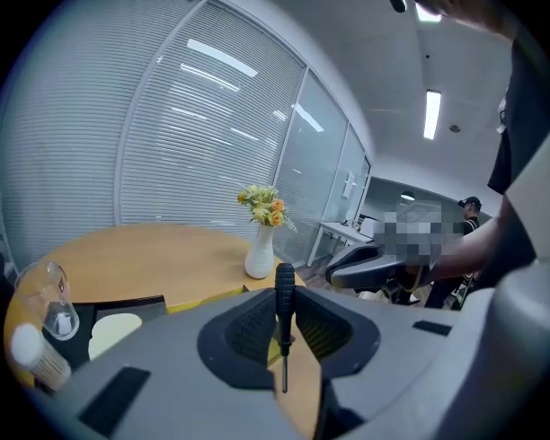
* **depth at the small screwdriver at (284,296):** 11 centimetres.
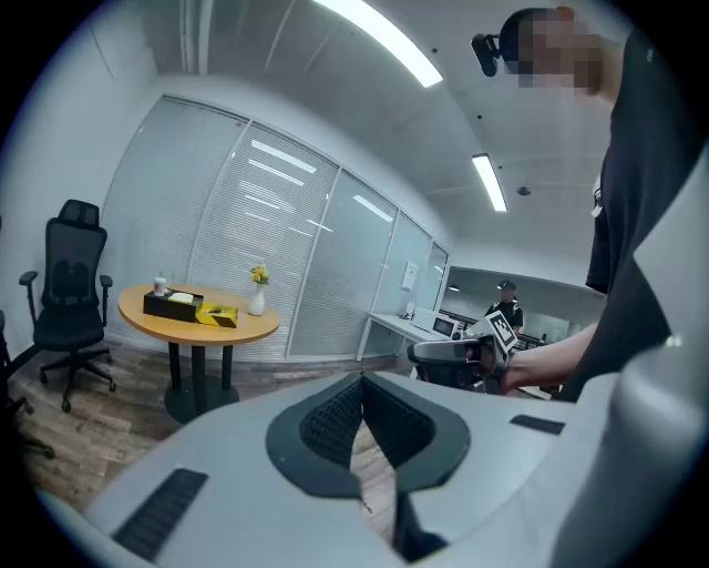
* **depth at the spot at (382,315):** 242 centimetres.
